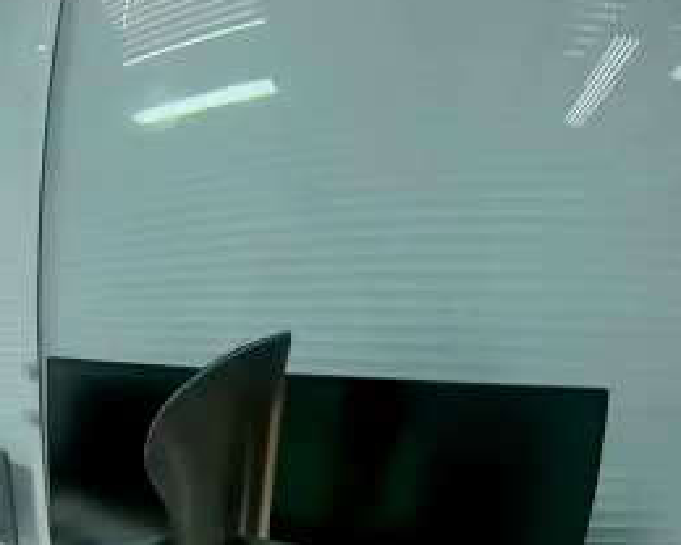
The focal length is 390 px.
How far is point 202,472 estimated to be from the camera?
3.44 inches

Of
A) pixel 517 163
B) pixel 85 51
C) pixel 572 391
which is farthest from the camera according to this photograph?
pixel 85 51

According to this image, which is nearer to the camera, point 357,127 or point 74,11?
point 357,127

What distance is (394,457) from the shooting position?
31.3 centimetres

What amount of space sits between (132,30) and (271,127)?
0.373 m

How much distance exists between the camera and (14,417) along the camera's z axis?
55.6cm

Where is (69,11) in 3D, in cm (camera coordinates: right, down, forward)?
(-52.7, -60.4, 67.5)

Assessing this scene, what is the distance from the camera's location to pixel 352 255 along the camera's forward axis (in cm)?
52.3

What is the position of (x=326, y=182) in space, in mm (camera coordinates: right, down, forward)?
(-17, -120, 540)

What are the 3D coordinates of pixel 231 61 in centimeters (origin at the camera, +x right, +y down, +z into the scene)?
(-15.0, -33.4, 58.7)

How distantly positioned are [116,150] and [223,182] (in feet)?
0.733

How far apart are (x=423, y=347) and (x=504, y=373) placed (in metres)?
0.103

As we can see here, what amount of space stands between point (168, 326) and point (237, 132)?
306mm

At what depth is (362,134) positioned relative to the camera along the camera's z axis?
21.33 inches

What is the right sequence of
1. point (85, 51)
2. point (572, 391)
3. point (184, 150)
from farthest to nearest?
point (85, 51) → point (184, 150) → point (572, 391)

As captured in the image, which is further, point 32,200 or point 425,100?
point 32,200

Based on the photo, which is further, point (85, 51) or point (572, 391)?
point (85, 51)

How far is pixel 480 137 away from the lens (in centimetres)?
52.1

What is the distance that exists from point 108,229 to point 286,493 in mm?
510

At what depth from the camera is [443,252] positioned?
50.9cm

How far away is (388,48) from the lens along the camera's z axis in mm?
553

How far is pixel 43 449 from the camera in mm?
541

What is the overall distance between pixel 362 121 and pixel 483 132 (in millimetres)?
153
